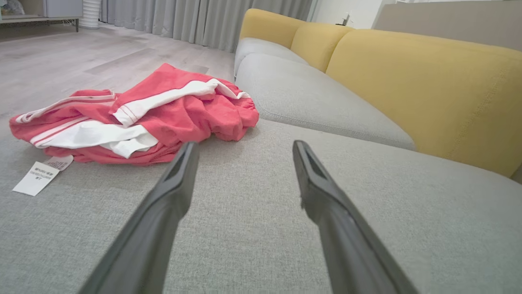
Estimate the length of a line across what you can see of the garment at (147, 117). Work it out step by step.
Real span ≈ 30.3 cm
Edges: (44, 149), (239, 90)
Span in the image = √((239 − 44)² + (149 − 90)²) = 204 px
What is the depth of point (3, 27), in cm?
204.8
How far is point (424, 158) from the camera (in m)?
0.501
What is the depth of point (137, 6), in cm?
338.1
